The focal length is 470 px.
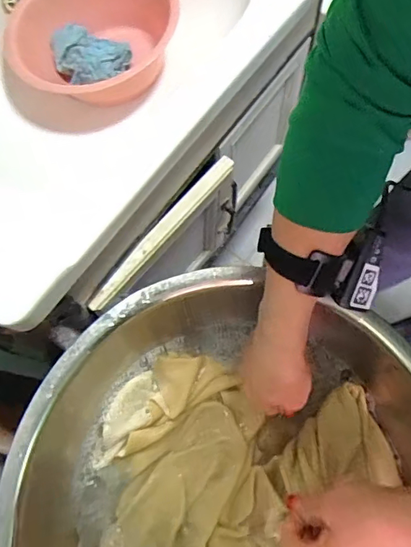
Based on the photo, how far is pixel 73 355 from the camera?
44.1 centimetres

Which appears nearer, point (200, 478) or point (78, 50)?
point (200, 478)

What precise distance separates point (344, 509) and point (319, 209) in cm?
23.0

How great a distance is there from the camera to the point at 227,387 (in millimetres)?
511

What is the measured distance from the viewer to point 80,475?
0.493 meters

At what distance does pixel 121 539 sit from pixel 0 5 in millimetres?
624

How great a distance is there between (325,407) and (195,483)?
0.466ft

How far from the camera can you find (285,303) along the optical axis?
371 millimetres

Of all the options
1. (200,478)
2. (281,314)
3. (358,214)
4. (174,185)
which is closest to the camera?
(358,214)

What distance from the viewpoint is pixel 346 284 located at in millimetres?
384

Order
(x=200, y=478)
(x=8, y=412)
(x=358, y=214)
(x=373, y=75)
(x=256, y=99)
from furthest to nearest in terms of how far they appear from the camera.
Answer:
(x=8, y=412), (x=256, y=99), (x=200, y=478), (x=358, y=214), (x=373, y=75)

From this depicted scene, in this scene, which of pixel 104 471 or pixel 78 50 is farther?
pixel 78 50

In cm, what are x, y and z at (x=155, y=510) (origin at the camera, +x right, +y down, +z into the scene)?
(-4.5, 21.2, 48.2)

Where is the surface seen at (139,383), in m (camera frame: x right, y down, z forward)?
(-0.067, 0.107, 0.511)

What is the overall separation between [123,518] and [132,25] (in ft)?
1.941

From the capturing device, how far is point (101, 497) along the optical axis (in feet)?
1.600

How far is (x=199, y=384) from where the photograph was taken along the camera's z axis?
1.678 ft

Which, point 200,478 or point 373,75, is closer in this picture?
point 373,75

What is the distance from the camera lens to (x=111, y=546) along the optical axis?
0.475m

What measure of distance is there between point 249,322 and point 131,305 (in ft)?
0.462

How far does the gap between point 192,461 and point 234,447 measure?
0.042m

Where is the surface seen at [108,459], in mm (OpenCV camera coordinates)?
(-92, 173, 494)

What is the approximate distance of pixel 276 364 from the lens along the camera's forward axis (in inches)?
15.67
